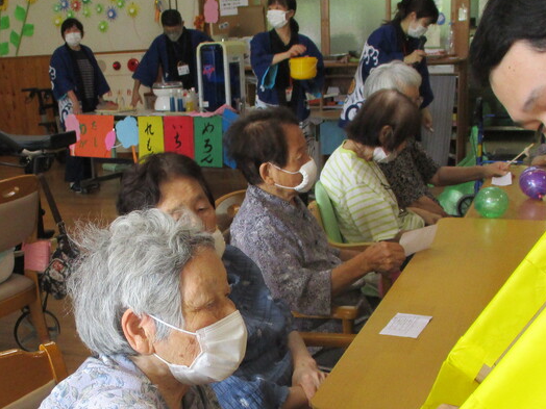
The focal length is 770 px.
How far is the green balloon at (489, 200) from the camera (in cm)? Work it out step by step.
Endpoints: (473, 202), (509, 202)
Physical size ≈ 13.0 cm
Apparent size = 509 − 473 = 36 px
Distance from the camera = focal length × physical size ÷ apparent size = 770 × 13.0 ÷ 36 = 278.1 cm
